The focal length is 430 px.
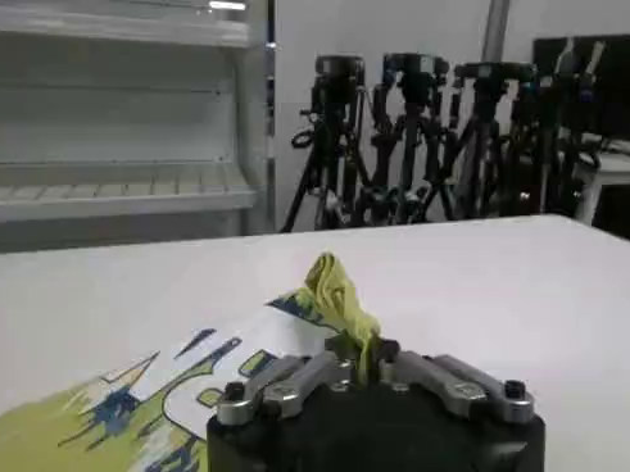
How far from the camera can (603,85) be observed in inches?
59.66

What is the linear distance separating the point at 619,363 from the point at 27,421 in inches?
17.68

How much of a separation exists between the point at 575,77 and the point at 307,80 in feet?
2.92

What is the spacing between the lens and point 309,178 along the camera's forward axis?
1.35 meters

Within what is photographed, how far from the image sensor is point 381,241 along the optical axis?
59.4cm

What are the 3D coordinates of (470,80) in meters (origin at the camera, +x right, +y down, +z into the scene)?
(0.541, -0.542, 1.451)

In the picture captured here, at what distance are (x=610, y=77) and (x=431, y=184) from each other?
76.5 centimetres

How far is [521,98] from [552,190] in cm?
38.1

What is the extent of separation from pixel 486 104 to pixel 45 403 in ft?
4.55

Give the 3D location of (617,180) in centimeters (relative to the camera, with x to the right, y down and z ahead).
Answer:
(102.0, -18.8, 136.8)

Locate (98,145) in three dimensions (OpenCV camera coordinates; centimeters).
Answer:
(-61.5, -25.7, 123.3)

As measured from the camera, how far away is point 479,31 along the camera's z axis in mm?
1692

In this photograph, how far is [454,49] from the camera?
1.69m

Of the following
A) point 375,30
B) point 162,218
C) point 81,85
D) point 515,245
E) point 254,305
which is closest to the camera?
point 254,305

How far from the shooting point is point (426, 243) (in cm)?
59.6

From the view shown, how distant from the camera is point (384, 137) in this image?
1.19m

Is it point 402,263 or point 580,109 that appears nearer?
point 402,263

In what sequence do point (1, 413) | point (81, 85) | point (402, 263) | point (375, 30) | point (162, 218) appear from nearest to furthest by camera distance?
point (1, 413) < point (402, 263) < point (81, 85) < point (162, 218) < point (375, 30)

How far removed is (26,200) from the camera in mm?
913

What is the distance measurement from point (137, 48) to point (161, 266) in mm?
930

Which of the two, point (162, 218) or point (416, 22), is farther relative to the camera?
point (416, 22)

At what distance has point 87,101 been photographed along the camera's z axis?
1192mm

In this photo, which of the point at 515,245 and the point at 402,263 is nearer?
the point at 402,263
